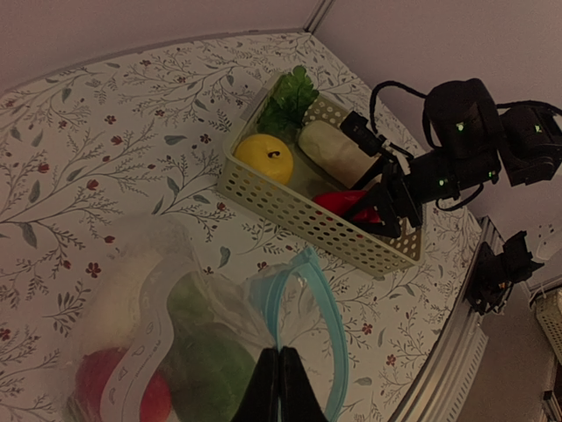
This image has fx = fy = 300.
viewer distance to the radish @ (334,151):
43.1cm.
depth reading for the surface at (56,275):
25.1cm.
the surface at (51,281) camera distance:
24.6cm.
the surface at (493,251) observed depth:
61.3cm.
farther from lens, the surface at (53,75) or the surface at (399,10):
The surface at (399,10).
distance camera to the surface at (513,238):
46.8cm.
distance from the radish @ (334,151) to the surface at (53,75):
46.7cm.
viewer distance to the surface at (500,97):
53.0cm.
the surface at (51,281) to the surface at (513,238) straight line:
74.1cm.
